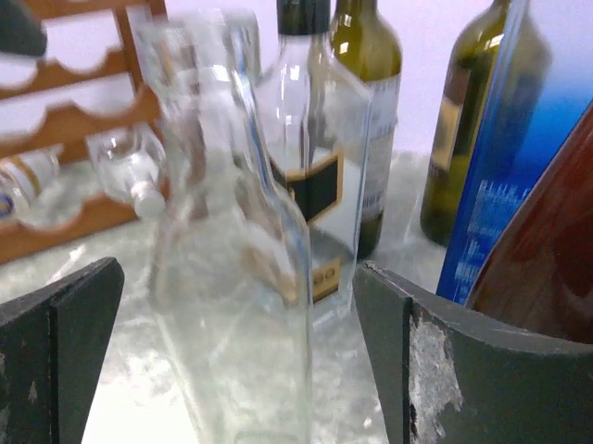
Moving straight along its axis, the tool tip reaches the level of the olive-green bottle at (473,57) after 0.209 metres.
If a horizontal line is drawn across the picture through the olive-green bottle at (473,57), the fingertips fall below it.
